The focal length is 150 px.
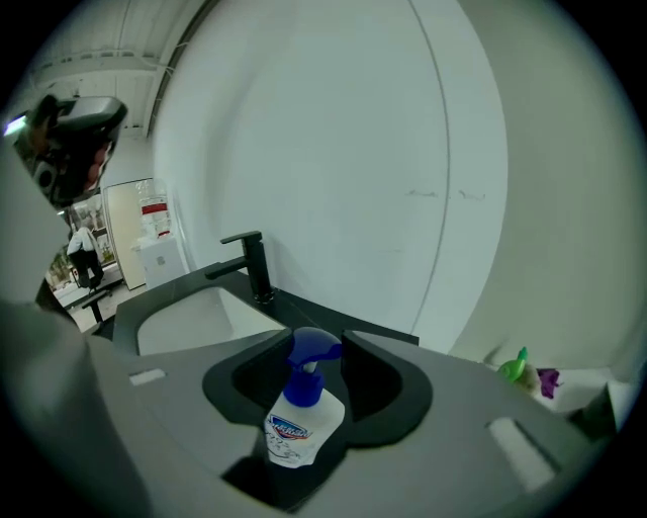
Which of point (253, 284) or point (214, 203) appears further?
point (214, 203)

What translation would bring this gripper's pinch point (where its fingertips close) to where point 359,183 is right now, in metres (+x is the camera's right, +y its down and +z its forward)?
(0.068, -0.180, 0.140)

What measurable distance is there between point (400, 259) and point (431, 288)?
79 mm

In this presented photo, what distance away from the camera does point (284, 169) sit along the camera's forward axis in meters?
0.312

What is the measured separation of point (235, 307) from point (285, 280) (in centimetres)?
19.9

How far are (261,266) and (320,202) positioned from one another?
232 millimetres

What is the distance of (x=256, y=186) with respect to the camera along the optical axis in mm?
374

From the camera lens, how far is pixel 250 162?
35.7 cm

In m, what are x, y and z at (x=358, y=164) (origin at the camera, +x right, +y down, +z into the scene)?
(0.059, -0.158, 0.235)

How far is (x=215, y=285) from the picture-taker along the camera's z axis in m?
0.471

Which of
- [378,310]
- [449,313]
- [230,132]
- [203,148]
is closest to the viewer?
[449,313]

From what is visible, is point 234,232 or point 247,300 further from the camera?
point 234,232

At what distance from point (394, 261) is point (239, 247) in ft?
1.652

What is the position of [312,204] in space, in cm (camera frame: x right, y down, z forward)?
(-2.3, -10.8, 30.7)

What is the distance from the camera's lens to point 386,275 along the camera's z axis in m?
0.278

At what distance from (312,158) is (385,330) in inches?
15.84

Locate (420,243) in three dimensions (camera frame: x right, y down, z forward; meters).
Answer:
(0.159, -0.022, 0.228)

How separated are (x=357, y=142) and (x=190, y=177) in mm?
905

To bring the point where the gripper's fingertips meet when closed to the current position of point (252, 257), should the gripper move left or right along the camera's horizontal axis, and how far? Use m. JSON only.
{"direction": "left", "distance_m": 0.176}

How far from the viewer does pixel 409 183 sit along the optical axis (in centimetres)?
20.5

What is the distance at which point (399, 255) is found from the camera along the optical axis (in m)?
0.253

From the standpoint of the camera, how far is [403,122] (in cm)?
17.3

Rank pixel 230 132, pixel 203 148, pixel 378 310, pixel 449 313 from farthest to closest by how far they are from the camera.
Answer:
1. pixel 203 148
2. pixel 230 132
3. pixel 378 310
4. pixel 449 313

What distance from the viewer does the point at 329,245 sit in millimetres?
322

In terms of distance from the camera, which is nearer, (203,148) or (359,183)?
(359,183)

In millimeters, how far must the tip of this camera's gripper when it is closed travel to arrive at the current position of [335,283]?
244

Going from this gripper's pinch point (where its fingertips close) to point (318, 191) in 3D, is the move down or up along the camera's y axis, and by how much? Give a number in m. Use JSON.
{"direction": "up", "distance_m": 0.183}
